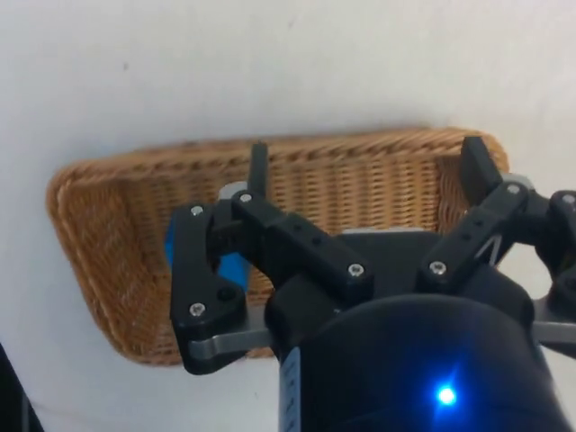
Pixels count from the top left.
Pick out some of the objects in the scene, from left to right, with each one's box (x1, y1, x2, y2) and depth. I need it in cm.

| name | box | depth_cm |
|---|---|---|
| white object | [0, 0, 576, 432] | 37.3 |
| brown wicker basket | [47, 129, 508, 364] | 40.2 |

